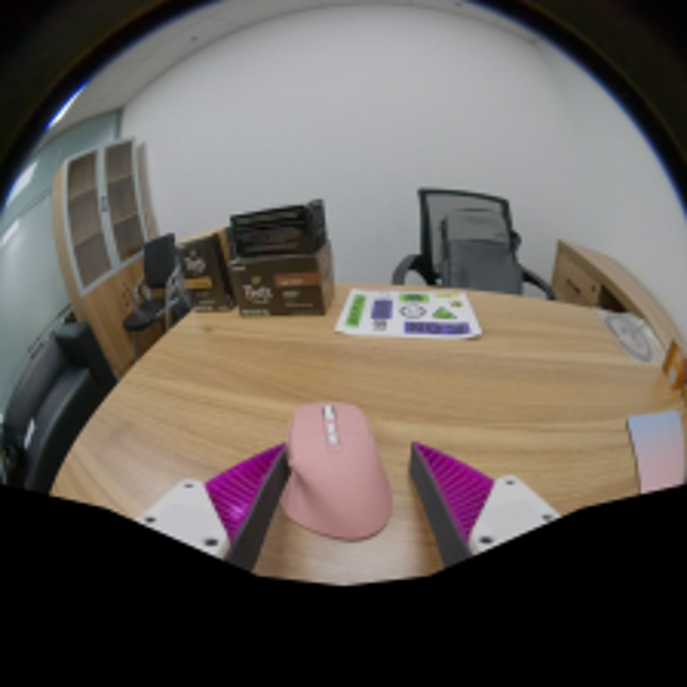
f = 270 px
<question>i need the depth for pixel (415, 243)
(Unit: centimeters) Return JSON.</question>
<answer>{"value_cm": 148.9}</answer>
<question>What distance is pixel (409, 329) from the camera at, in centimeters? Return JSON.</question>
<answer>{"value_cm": 35.7}</answer>
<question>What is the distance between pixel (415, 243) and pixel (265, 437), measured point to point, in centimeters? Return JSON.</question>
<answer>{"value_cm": 151.3}</answer>
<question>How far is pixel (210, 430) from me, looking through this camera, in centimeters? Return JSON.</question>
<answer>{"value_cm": 24.0}</answer>
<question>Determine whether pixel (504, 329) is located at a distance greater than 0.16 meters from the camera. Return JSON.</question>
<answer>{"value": true}</answer>
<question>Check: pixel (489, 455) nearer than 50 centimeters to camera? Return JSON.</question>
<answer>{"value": true}</answer>
